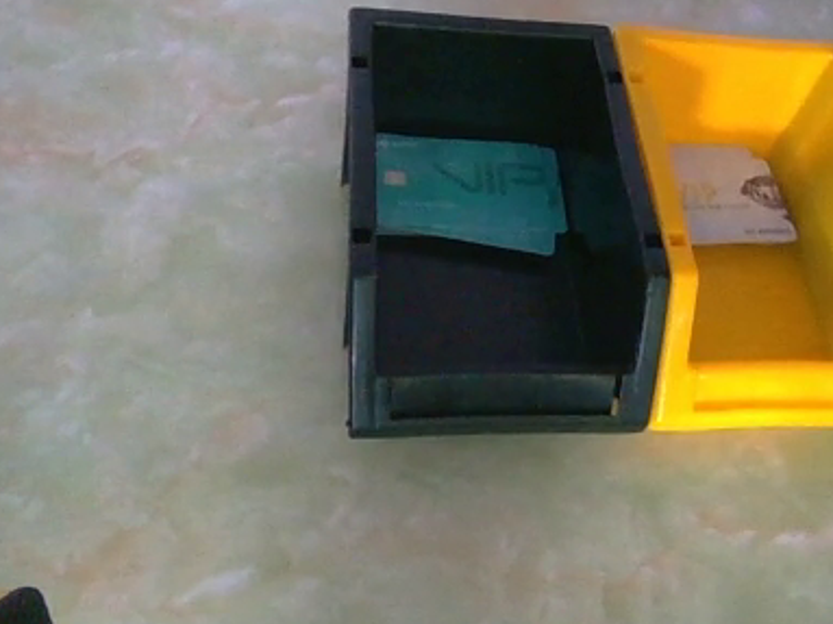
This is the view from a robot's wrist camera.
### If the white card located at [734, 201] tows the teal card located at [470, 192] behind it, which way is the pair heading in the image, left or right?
Right.

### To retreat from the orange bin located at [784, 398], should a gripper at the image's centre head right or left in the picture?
Left.

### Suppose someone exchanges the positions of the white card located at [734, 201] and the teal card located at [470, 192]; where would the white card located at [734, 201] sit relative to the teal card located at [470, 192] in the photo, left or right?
Left.

